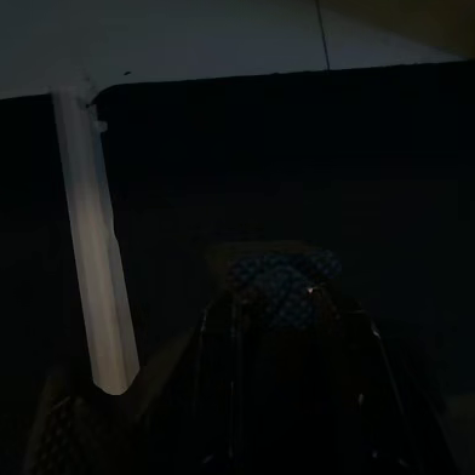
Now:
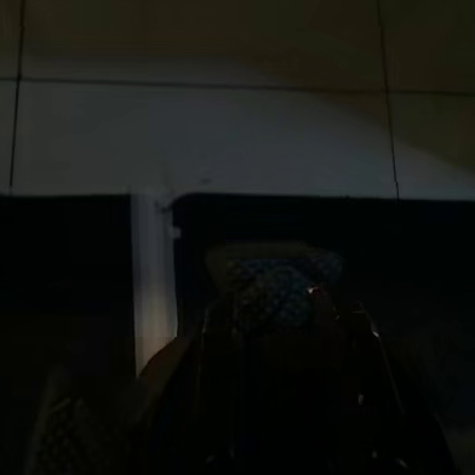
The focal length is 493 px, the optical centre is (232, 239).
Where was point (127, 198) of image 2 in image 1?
[49, 97]
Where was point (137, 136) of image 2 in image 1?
[52, 34]
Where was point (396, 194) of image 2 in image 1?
[327, 65]
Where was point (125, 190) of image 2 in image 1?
[46, 90]
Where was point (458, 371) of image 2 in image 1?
[404, 234]
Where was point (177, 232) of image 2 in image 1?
[103, 125]
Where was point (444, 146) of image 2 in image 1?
[374, 12]
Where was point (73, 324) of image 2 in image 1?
[7, 226]
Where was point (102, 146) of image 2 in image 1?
[16, 47]
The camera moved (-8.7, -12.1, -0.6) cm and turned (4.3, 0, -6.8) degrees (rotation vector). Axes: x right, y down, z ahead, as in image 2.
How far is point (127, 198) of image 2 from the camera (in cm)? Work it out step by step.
Match in image 1: (49, 97)
Lens distortion: small
Without the rotation = (49, 97) rotated by (-4.3, 0, 6.8) degrees = (68, 116)
Disparity in y = 116 - 198 = -82 px
Pixels from centre = 116 - 239 = -123 px
Depth = (focal length · move down - pixels from centre · move ahead) / disparity = (493 · (-12.1) - (-123) · (-0.6)) / (-82) = (-5965.3 - 73.8) / (-82) = -6039.1 / (-82) = 73.6 cm
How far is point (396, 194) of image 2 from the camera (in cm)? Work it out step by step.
Match in image 1: (327, 65)
Lens distortion: small
Without the rotation = (327, 65) rotated by (-4.3, 0, 6.8) degrees = (342, 118)
Disparity in y = 118 - 194 = -76 px
Pixels from centre = 118 - 239 = -121 px
Depth = (focal length · move down - pixels from centre · move ahead) / disparity = (493 · (-12.1) - (-121) · (-0.6)) / (-76) = (-5965.3 - 72.6) / (-76) = -6037.9 / (-76) = 79.4 cm
